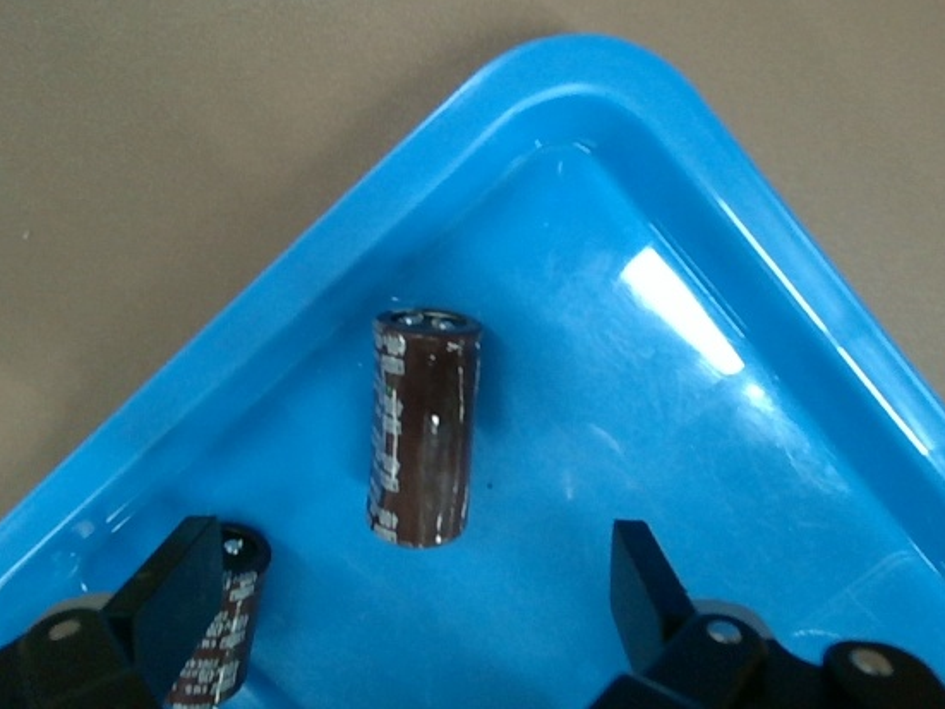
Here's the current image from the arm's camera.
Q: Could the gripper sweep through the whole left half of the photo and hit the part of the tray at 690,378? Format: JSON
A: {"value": "no"}
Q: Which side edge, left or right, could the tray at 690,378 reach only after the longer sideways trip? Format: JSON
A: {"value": "left"}
